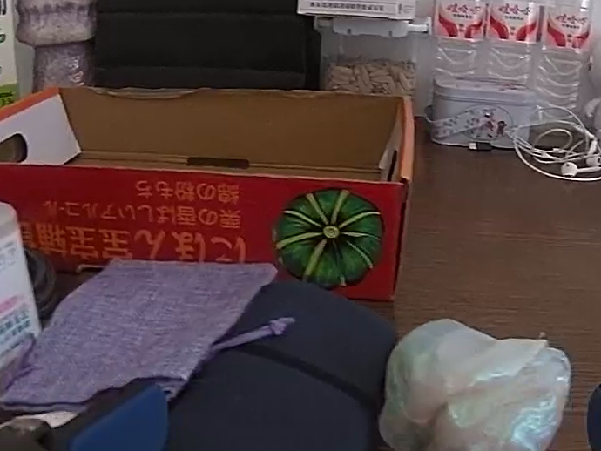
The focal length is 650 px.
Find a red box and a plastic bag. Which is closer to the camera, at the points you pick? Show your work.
Red box: pixel (298, 183), depth ≈ 33.2 cm
Plastic bag: pixel (472, 403), depth ≈ 21.1 cm
Compare the depths: 21.1 < 33.2
Answer: plastic bag
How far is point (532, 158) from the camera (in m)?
0.64
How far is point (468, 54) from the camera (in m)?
0.71
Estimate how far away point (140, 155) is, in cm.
56.5
